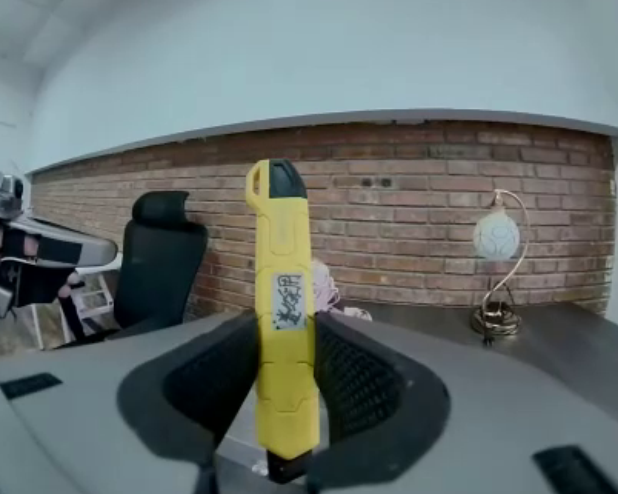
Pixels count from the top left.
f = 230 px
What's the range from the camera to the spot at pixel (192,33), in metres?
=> The depth is 0.786 m.
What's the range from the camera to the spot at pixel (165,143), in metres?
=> The depth is 1.057 m.
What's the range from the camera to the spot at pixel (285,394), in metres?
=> The depth is 0.113 m.
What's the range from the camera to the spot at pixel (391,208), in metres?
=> The depth is 0.812 m.
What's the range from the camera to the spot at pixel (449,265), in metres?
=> The depth is 0.782 m.
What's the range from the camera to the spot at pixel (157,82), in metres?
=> The depth is 0.877 m.
